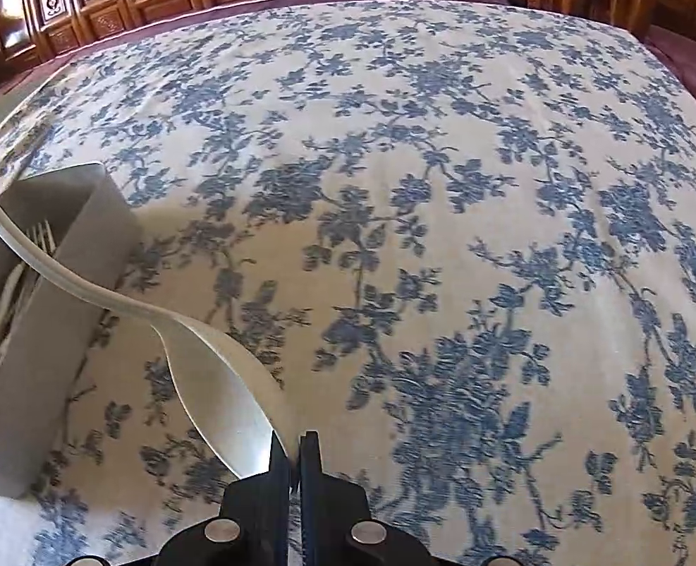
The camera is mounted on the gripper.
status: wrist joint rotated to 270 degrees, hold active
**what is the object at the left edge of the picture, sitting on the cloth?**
It's a grey open box with cutlery in it.

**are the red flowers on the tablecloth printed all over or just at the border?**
all over, but they're blue, not red

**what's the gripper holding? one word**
spoon

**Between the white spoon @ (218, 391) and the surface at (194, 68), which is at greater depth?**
The surface at (194, 68)

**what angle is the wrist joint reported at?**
270 degrees

